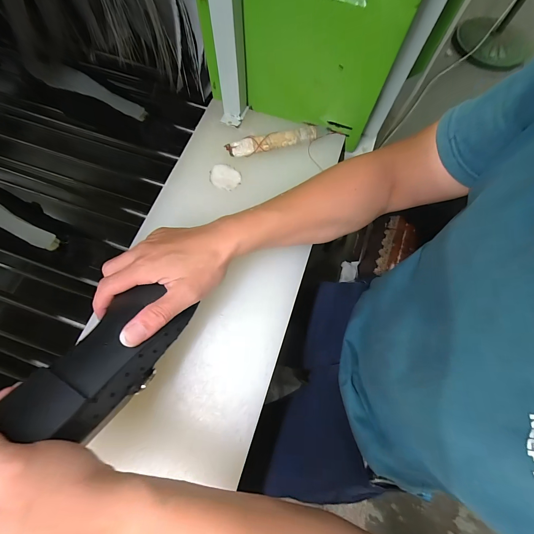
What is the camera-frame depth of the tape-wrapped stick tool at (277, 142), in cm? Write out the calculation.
Edge pixels: (227, 151), (317, 130)
Real size parallel to the image plane ≈ 14.8 cm
Size in the image = sqrt((317 - 227)^2 + (151 - 130)^2) = 92 px
Focal length ≈ 270 px
Distance from the camera = focal length * real size / size in the image = 270 * 14.8 / 92 = 43.4 cm
